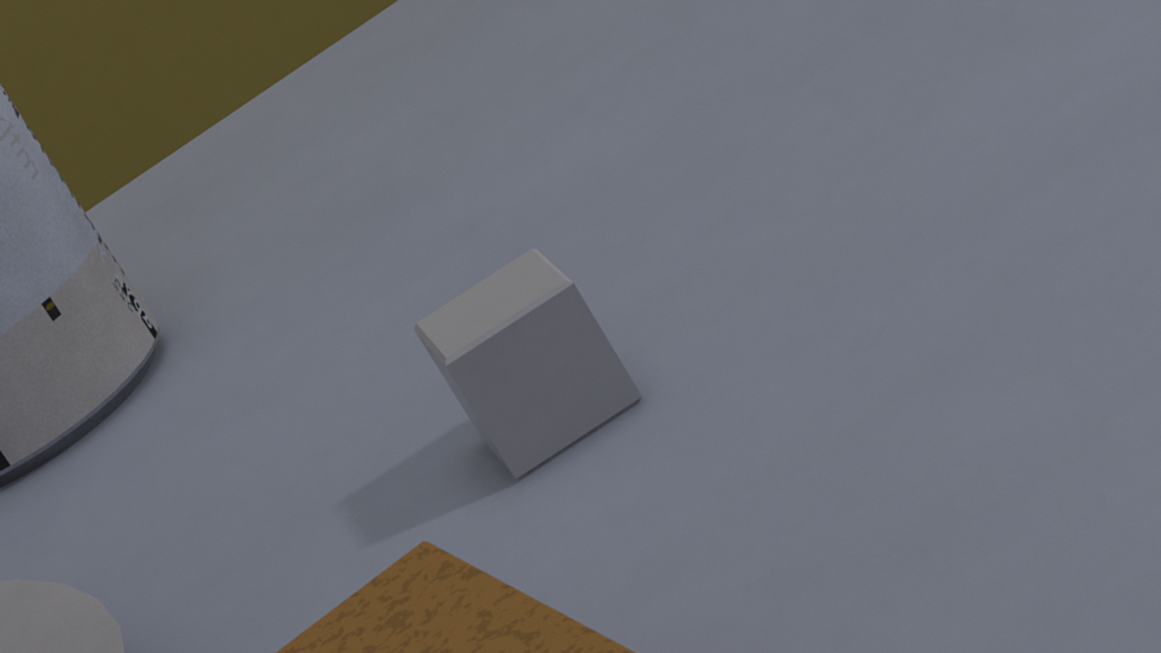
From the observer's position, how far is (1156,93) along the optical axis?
63.5 centimetres

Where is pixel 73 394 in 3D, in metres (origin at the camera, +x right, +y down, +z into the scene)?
(-0.117, 0.016, 0.783)

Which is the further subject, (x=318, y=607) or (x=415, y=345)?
(x=415, y=345)

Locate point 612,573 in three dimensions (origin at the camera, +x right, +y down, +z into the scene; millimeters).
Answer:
(5, 42, 579)

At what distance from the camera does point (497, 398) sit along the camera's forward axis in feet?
2.060

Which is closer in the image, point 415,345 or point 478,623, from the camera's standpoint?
point 478,623

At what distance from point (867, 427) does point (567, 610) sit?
6.0 centimetres

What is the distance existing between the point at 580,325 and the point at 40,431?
198 mm

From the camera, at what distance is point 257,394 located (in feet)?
2.465

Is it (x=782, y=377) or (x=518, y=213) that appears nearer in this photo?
(x=782, y=377)

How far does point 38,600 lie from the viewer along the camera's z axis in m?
0.664

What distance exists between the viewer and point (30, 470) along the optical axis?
786mm

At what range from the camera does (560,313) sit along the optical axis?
627 mm

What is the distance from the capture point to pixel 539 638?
1.582ft

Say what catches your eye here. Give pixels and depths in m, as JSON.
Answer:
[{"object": "cube", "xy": [528, 363], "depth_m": 0.628}]

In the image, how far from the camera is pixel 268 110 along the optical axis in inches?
37.50
